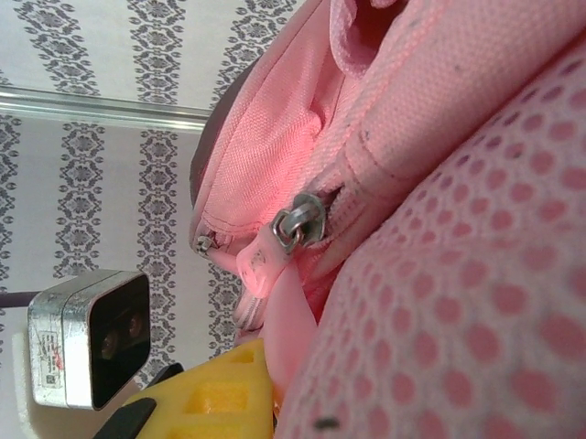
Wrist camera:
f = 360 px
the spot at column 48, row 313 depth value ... 12 centimetres
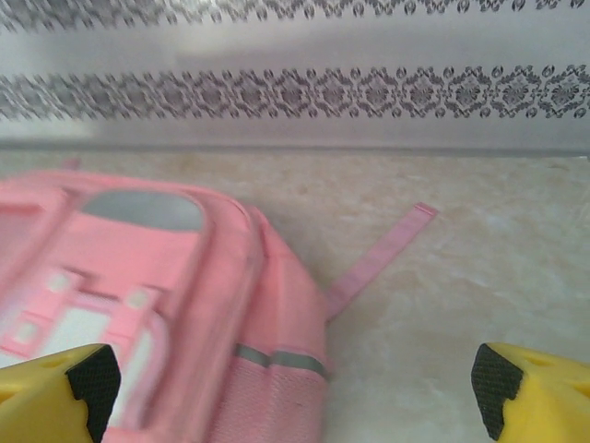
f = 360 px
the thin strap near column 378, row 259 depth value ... 38 centimetres
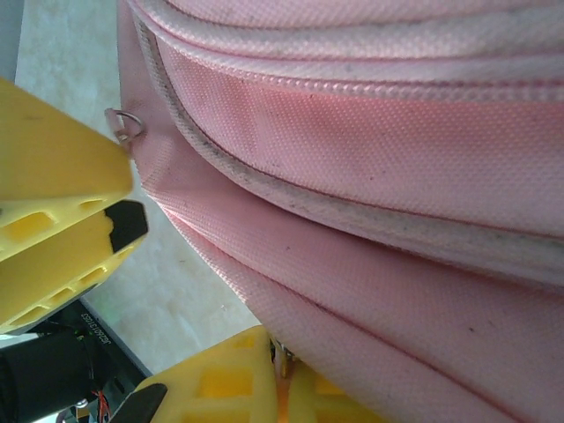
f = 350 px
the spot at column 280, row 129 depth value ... 7 centimetres
